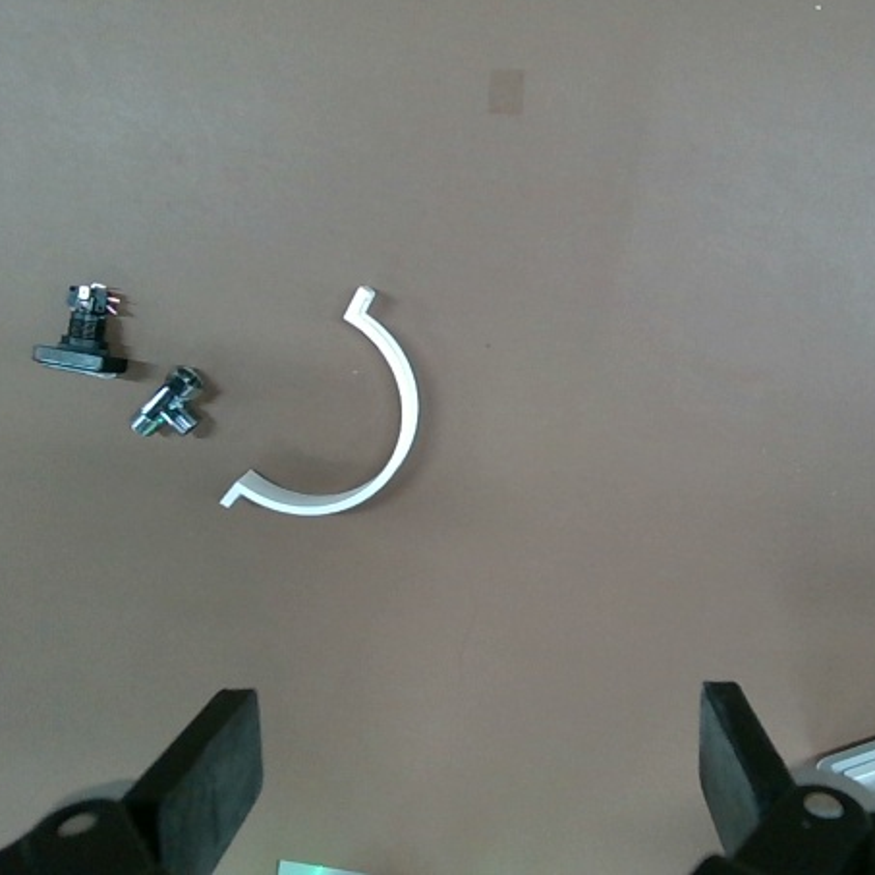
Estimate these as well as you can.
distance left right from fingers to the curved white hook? 0.195 meters to the left
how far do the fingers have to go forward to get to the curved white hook ~0.383 meters
